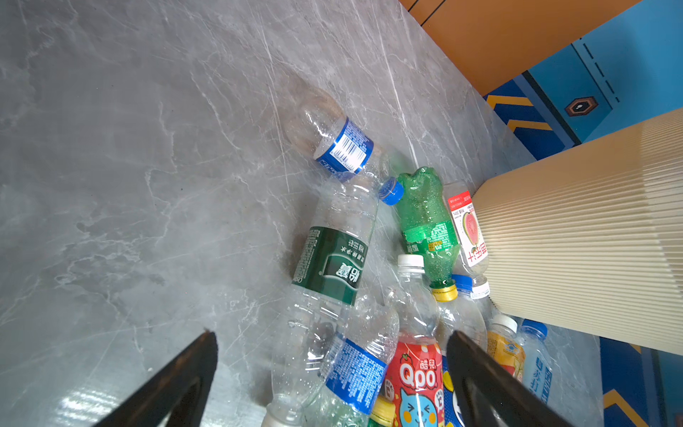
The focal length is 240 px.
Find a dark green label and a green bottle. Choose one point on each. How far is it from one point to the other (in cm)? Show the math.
Dark green label: pixel (328, 272), depth ≈ 21.1 cm
Green bottle: pixel (428, 228), depth ≈ 29.3 cm
Offset in the image plane ≈ 12.4 cm
Depth offset = 29.3 - 21.1 = 8.2 cm
Total distance = √(offset in the image plane² + depth offset²) = √(12.4² + 8.2²) = 14.9 cm
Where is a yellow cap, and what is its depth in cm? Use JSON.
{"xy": [382, 414], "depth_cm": 23.0}
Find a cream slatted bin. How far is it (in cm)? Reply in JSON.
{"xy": [582, 215], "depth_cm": 26.8}
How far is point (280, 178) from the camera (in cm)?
26.8
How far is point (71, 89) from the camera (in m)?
0.20
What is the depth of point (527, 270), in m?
0.33
